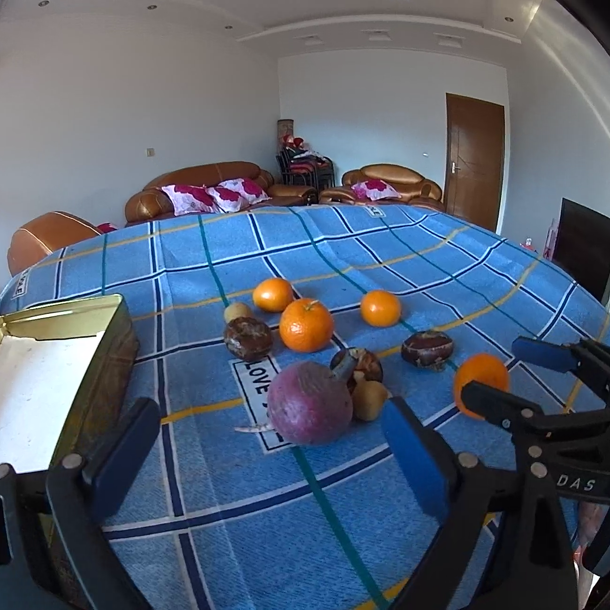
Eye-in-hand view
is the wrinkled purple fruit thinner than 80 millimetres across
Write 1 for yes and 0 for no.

1

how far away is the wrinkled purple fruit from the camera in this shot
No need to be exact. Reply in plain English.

Around 146 millimetres.

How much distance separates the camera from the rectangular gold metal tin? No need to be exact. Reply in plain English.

I'd say 196 millimetres.

